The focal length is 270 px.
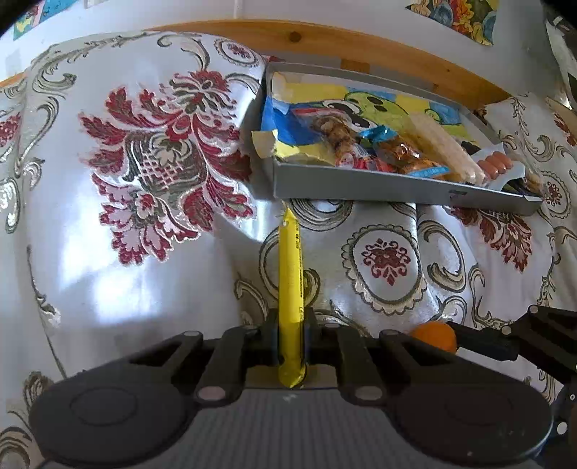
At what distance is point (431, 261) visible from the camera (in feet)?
0.654

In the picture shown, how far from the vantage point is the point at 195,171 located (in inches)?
7.23

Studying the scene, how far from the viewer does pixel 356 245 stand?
0.678ft

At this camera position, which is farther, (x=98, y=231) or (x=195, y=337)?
(x=98, y=231)

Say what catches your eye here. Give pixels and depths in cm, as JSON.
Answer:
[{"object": "wooden rail", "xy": [324, 36], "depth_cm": 31.3}, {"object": "shiny patterned cloth", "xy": [119, 281], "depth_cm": 12.1}, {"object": "orange", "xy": [435, 334], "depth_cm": 14.0}, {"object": "grey tray", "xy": [360, 187], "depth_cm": 20.3}]

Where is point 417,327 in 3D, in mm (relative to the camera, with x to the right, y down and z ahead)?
(88, 53, 167)

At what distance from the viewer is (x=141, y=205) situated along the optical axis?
15.6 cm

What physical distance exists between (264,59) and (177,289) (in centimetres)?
33.7

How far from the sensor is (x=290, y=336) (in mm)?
114

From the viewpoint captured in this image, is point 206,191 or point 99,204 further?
point 206,191

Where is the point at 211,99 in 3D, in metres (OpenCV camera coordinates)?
(-0.072, -0.136, 0.206)

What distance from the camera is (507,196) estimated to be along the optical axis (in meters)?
0.216

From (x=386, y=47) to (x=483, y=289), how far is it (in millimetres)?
389

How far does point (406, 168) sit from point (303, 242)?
117 millimetres

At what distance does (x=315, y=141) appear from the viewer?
0.830ft

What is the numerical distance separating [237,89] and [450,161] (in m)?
0.226

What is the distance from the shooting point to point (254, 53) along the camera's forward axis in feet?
0.946

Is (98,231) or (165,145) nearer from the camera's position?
(98,231)
